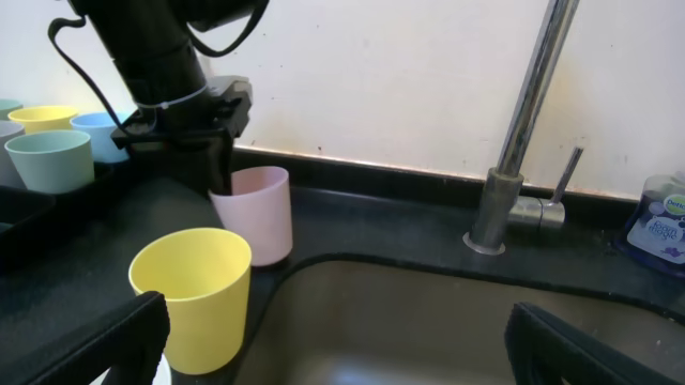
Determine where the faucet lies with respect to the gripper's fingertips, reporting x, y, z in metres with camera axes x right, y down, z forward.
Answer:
(0.179, -0.017, 0.280)
